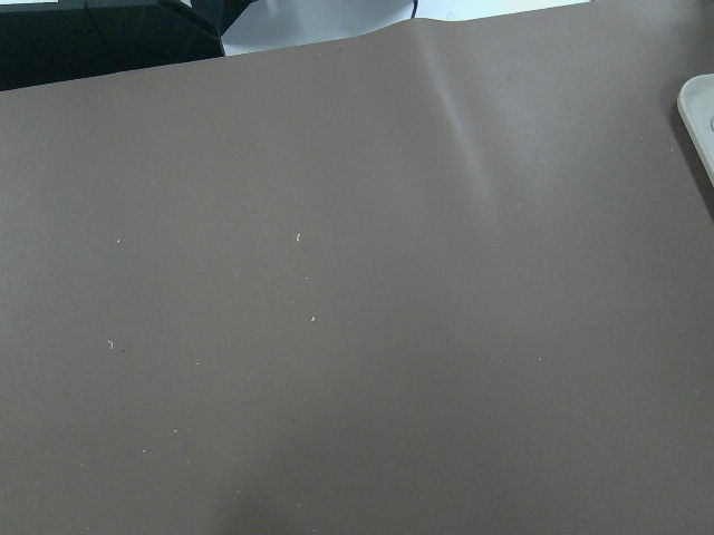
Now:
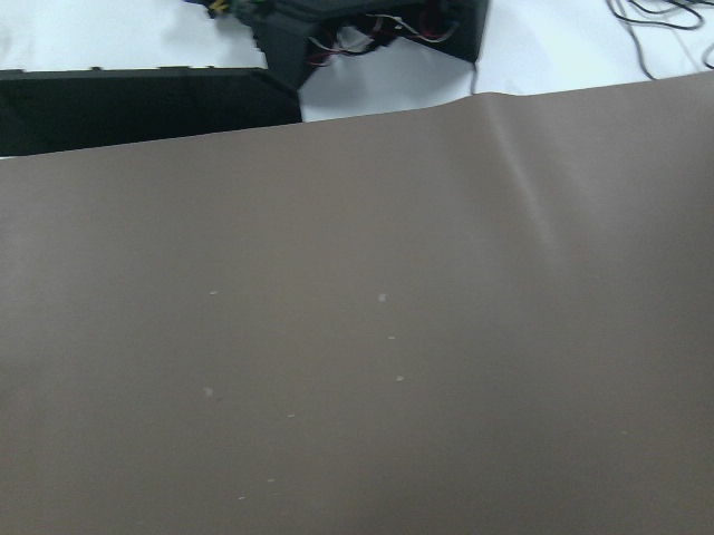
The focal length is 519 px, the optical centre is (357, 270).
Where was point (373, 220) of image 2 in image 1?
[291, 157]
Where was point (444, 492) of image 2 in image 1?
[358, 432]
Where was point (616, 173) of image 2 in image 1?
[549, 100]
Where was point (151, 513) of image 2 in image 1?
[53, 465]
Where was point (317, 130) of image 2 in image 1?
[234, 65]
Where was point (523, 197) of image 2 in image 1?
[451, 129]
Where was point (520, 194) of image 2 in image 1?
[447, 125]
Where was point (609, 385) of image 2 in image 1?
[532, 318]
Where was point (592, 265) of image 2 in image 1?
[520, 197]
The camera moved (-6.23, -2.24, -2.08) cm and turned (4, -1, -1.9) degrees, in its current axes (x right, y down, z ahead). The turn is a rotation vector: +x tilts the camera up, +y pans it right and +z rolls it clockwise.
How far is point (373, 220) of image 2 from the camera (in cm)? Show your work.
In image 1: (291, 157)
Lens distortion: small
Without the rotation = (291, 157) rotated by (-4, 1, 1.9) degrees = (304, 193)
Disparity in x = 304 - 373 = -69 px
Pixels from centre = 304 - 357 = -53 px
Depth = (focal length * move right - pixels from centre * move ahead) / disparity = (519 * (-6.23) - (-53) * (-2.08)) / (-69) = (-3233.37 - 110.24) / (-69) = -3343.61 / (-69) = 48.5 cm
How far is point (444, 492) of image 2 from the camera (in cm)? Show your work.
In image 1: (358, 432)
Lens distortion: small
Without the rotation = (358, 432) rotated by (-4, 1, 1.9) degrees = (361, 473)
Disparity in x = 361 - 444 = -83 px
Pixels from centre = 361 - 357 = 4 px
Depth = (focal length * move right - pixels from centre * move ahead) / disparity = (519 * (-6.23) - 4 * (-2.08)) / (-83) = (-3233.37 - (-8.32)) / (-83) = -3225.05 / (-83) = 38.9 cm
